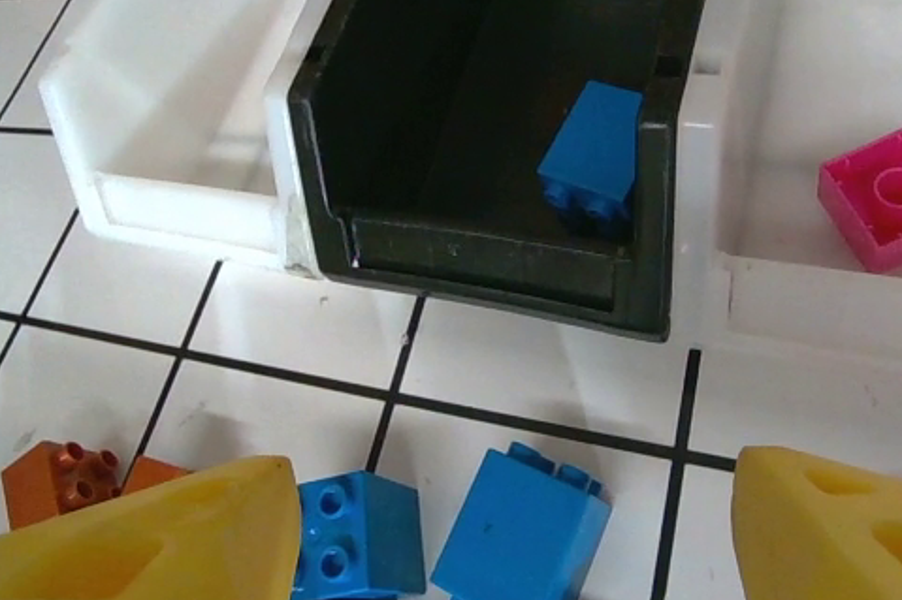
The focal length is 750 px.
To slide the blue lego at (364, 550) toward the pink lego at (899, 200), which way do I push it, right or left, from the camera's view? Right.
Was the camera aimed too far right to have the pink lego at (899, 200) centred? No.
